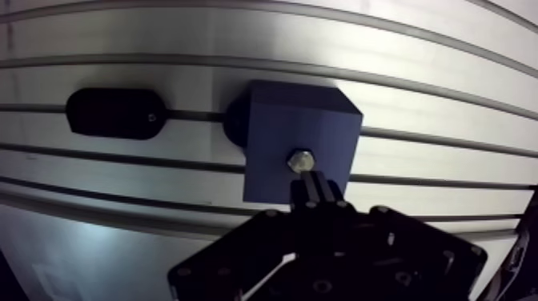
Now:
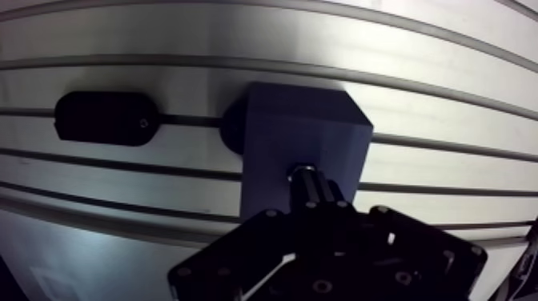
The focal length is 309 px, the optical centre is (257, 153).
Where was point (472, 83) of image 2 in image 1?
[455, 80]
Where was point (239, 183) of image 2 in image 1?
[242, 175]
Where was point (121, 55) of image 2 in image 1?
[131, 54]
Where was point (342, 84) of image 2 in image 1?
[335, 82]
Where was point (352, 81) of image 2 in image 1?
[344, 79]
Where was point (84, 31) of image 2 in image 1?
[97, 31]
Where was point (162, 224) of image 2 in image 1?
[165, 217]
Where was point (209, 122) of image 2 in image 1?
[213, 118]
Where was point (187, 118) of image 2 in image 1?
[192, 113]
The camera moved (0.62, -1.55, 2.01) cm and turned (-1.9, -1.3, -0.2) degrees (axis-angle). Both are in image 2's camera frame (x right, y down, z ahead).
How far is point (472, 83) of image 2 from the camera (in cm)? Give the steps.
In image 1: (455, 80)
Lens distortion: too large to triangulate
Depth ≈ 22.0 cm
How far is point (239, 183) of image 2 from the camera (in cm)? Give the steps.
In image 1: (242, 175)
Lens distortion: small
Without the rotation = (242, 175) rotated by (1.9, 1.3, 0.2) degrees = (249, 165)
Parallax in y = 165 - 183 = -18 px
Pixels from centre = 165 - 153 = 12 px
Depth = (focal length * move down - pixels from centre * move ahead) / parallax = (309 * (-1.55) - 12 * 2.01) / (-18) = (-478.95 - 24.12) / (-18) = -503.07 / (-18) = 27.9 cm
